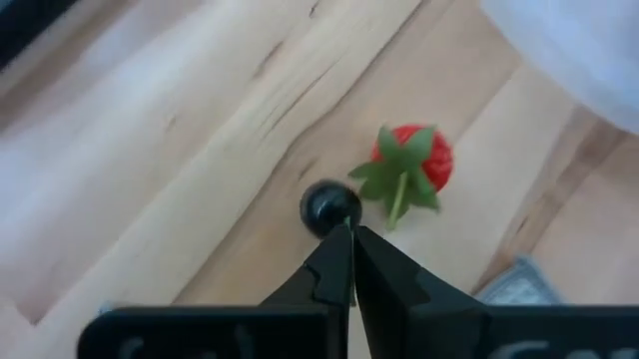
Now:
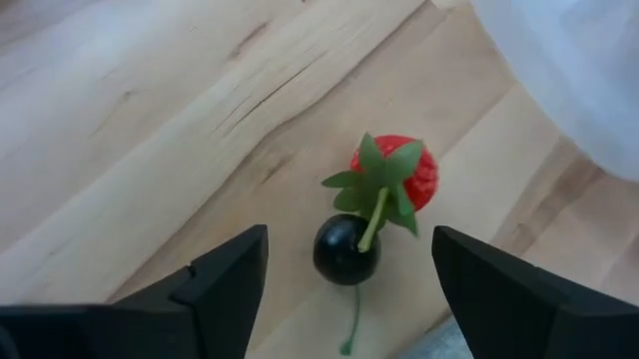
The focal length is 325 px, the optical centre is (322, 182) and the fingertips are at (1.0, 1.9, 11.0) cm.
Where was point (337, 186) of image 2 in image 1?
[362, 177]
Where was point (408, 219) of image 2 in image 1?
[429, 198]
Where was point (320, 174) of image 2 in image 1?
[346, 168]
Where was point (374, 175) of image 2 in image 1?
[393, 163]
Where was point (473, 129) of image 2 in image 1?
[486, 109]
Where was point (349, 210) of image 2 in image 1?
[374, 198]
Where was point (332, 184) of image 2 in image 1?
[358, 175]
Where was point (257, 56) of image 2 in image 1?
[278, 71]
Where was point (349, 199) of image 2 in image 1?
[373, 187]
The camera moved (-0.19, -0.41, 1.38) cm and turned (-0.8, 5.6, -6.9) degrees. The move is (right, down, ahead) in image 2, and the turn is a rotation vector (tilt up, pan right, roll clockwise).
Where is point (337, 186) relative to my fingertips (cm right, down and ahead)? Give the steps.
In image 1: (362, 177)
Lens distortion: small
With the camera's turn undone = (362, 177) rotated by (0.8, -5.6, 6.9) degrees = (331, 175)
Parallax in y = 175 - 186 = -11 px
Pixels from centre = 175 - 182 = -7 px
Depth = (focal length * move down - pixels from centre * move ahead) / parallax = (325 * (-0.41) - (-7) * 1.38) / (-11) = (-133.25 - (-9.66)) / (-11) = -123.59 / (-11) = 11.2 cm
Right of the camera = (x - centre x) * depth / focal length = (337 - 322) * 11.2 / 325 = 0.5 cm
Down from the camera = (y - centre y) * depth / focal length = (186 - 182) * 11.2 / 325 = 0.1 cm
Offset = (right, down, depth) - fingertips = (0.5, 0.1, 11.2) - (1.0, 1.9, 11.0) = (-0.5, -1.8, 0.2) cm
If I closed now, would that point be between the fingertips? maybe
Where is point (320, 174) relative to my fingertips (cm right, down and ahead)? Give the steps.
In image 1: (346, 168)
Lens distortion: small
With the camera's turn undone = (346, 168) rotated by (0.8, -5.6, 6.9) degrees = (316, 165)
Parallax in y = 165 - 174 = -9 px, too small to triangulate
Estimated depth ≈ 13.5 cm
Right of the camera = (x - centre x) * depth / focal length = (320 - 322) * 13.5 / 325 = -0.1 cm
Down from the camera = (y - centre y) * depth / focal length = (174 - 182) * 13.5 / 325 = -0.3 cm
Offset = (right, down, depth) - fingertips = (-0.1, -0.3, 13.5) - (1.0, 1.9, 11.0) = (-1.1, -2.2, 2.5) cm
If I closed now, would that point be between the fingertips? no
